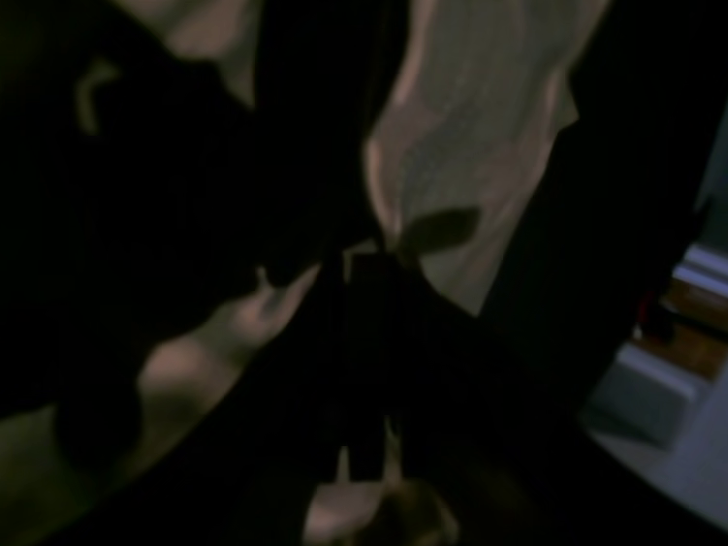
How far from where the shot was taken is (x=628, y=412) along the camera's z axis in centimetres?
145.8

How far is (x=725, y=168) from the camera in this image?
0.60m

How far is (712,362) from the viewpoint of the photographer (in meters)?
1.36

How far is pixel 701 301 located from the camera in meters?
1.44

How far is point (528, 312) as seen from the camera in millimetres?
347
